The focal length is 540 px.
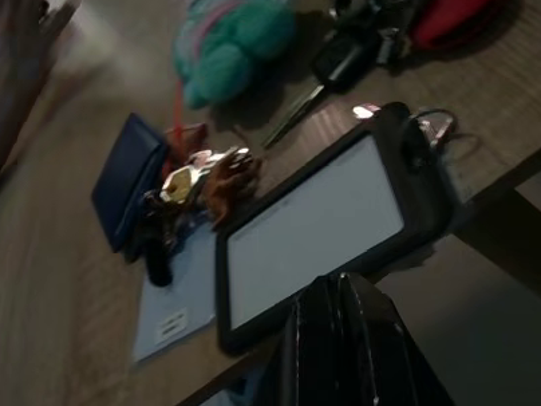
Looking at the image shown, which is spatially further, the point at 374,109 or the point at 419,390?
the point at 374,109

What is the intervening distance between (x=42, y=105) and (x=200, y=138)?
0.437 metres

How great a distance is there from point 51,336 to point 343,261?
0.236 metres

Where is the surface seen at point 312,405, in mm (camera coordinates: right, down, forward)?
(5, 26, 68)

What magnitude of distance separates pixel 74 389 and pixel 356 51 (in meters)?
0.223

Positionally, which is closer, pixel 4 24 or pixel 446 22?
pixel 446 22

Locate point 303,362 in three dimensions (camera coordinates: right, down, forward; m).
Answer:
(0.005, 0.022, 0.075)

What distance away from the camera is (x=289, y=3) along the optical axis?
29.2 centimetres

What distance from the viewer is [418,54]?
0.223 meters

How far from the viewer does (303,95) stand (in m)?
0.267

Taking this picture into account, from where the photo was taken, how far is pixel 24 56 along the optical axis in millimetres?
613

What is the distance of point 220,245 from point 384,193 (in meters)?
0.089

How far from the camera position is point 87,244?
14.93 inches

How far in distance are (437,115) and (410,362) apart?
0.463ft

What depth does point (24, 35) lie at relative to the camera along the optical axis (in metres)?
0.605

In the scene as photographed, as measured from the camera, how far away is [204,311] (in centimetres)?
24.1

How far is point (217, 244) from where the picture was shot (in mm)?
249

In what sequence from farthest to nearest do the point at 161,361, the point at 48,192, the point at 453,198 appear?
the point at 48,192 → the point at 161,361 → the point at 453,198

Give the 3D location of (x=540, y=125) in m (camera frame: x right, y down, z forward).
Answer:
(0.083, -0.024, 0.166)

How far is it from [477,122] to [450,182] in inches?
0.93

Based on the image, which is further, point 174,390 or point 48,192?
point 48,192

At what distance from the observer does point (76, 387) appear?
0.949 ft

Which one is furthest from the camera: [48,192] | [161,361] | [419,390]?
[48,192]
